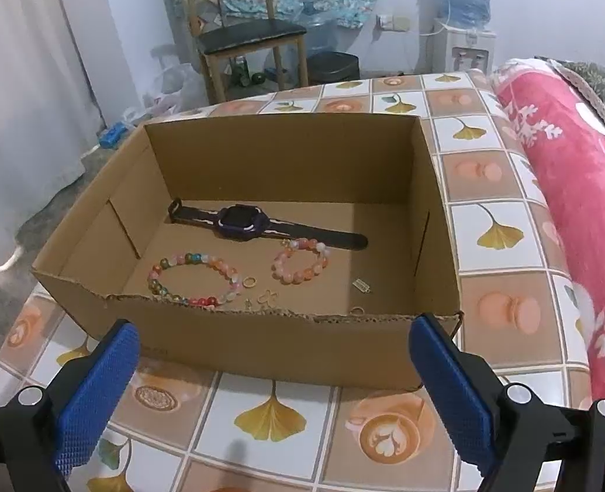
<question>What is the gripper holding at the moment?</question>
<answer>Nothing</answer>
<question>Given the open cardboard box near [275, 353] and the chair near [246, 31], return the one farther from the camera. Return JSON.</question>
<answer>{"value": "chair"}</answer>
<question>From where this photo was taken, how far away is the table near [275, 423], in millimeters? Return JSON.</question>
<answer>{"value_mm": 246}</answer>
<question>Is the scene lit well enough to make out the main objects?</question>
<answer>Yes, the lighting is good enough to see the main objects clearly.</answer>
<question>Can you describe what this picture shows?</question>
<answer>An open gripper faces an open cardboard box holding a dark watch, two beaded bracelets and a few small trinkets, set on a patterned cloth with leaf and coffee-cup designs.</answer>
